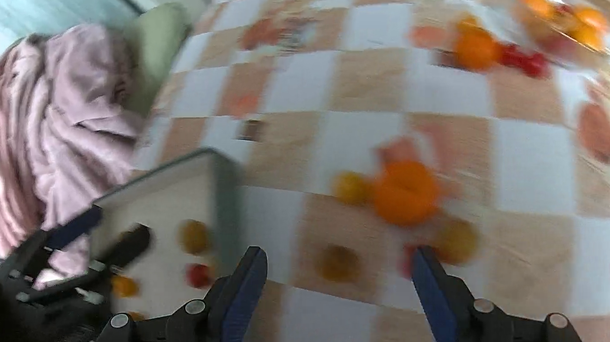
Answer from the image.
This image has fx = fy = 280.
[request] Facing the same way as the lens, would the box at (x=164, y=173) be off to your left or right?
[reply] Left
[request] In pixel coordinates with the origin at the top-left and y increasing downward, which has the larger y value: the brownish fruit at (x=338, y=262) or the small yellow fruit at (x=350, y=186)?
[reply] The brownish fruit
